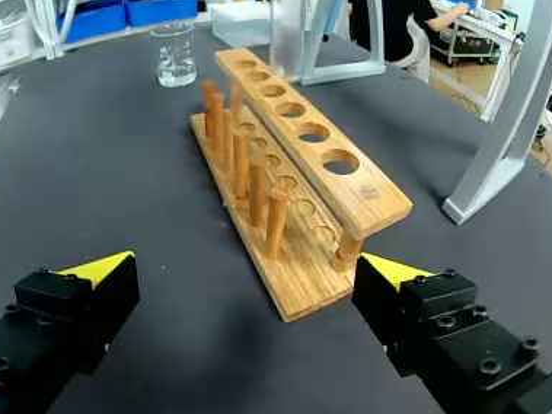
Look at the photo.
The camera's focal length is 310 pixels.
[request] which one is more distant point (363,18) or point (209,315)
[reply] point (363,18)
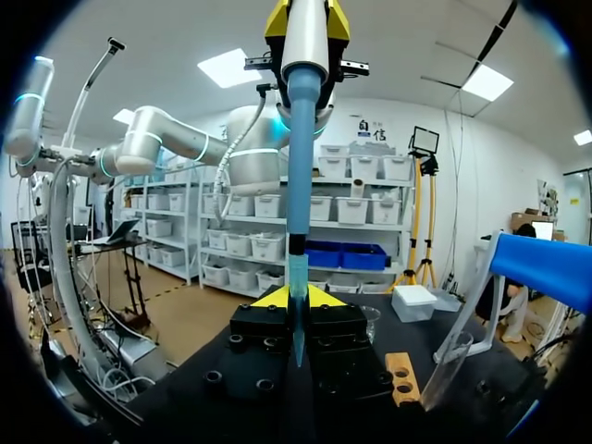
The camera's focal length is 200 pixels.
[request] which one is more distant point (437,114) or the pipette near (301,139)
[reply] point (437,114)
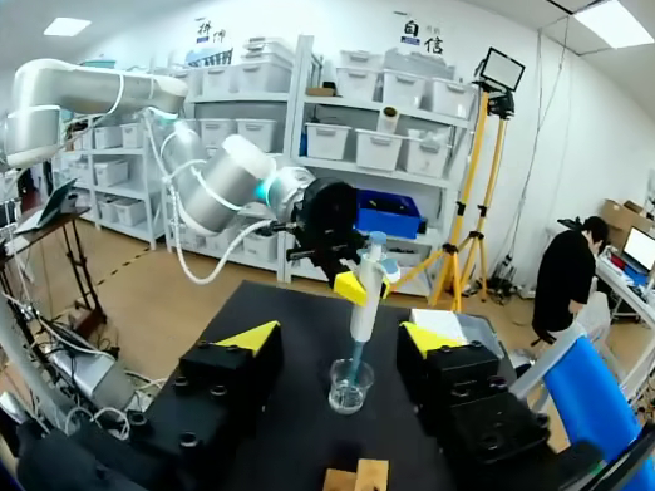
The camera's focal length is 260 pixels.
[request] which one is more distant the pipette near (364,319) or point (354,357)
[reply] point (354,357)
